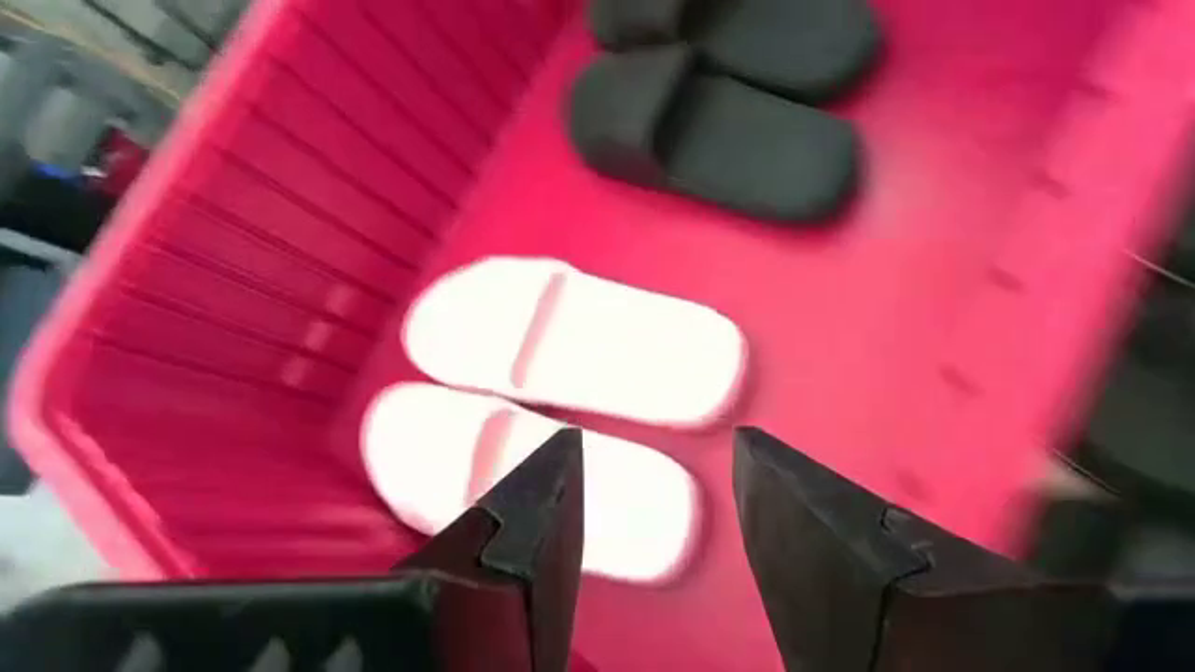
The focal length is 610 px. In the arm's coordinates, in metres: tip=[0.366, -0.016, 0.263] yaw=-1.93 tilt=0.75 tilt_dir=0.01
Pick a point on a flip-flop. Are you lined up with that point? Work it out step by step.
Flip-flop: pixel (533, 333)
Where the gripper would land if lowered straight down: (774, 522)
Offset right in the picture ≈ -0.144 m
Offset up in the picture ≈ 0.124 m
Picture right, in the arm's axes = (cos(yaw), sin(yaw)) = (cos(-1.93), sin(-1.93)) = (-0.352, -0.936)
Picture up, in the arm's axes = (-sin(yaw), cos(yaw)) = (0.936, -0.352)
Move = offset right × picture right + offset up × picture up = -0.144 × (-0.352, -0.936) + 0.124 × (0.936, -0.352) = (0.167, 0.091) m
Goal = tip + move = (0.366, -0.016) + (0.167, 0.091) = (0.533, 0.075) m
Distance to move = √(0.167² + 0.091²) = 0.190 m
Lined up (within 0.02 m)? 0.190 ≥ 0.02, so no
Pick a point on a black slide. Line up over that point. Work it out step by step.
Black slide: pixel (678, 131)
Where the gripper would land if lowered straight down: (774, 522)
Offset right in the picture ≈ -0.037 m
Offset up in the picture ≈ 0.262 m
Picture right, in the arm's axes = (cos(yaw), sin(yaw)) = (cos(-1.93), sin(-1.93)) = (-0.352, -0.936)
Picture up, in the arm's axes = (-sin(yaw), cos(yaw)) = (0.936, -0.352)
Move = offset right × picture right + offset up × picture up = -0.037 × (-0.352, -0.936) + 0.262 × (0.936, -0.352) = (0.258, -0.058) m
Goal = tip + move = (0.366, -0.016) + (0.258, -0.058) = (0.624, -0.074) m
Distance to move = √(0.258² + (-0.058)²) = 0.264 m
Lined up already (within 0.02 m)? 0.264 ≥ 0.02, so no
